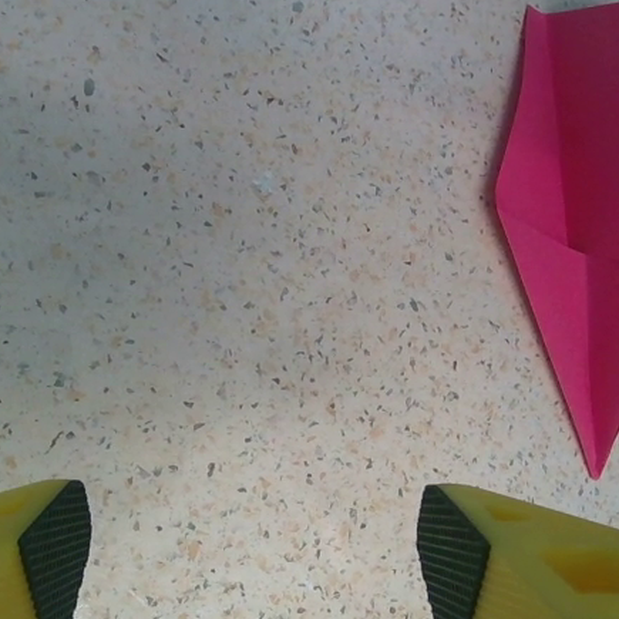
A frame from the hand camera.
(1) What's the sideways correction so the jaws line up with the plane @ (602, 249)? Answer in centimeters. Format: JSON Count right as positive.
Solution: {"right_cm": 14.9}
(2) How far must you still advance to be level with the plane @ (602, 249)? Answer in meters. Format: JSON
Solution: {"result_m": 0.156}
